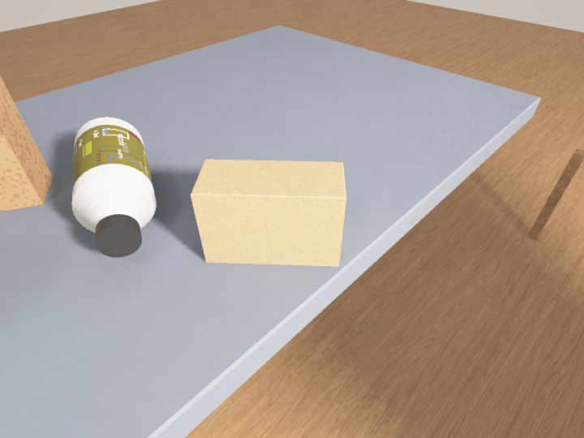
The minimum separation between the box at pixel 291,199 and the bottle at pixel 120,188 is 0.042 metres.
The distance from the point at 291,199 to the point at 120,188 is 0.130 metres.
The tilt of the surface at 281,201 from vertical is 1°.
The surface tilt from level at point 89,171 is 19°.
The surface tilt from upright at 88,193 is 48°.
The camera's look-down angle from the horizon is 42°.
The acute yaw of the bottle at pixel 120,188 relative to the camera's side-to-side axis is 68°.
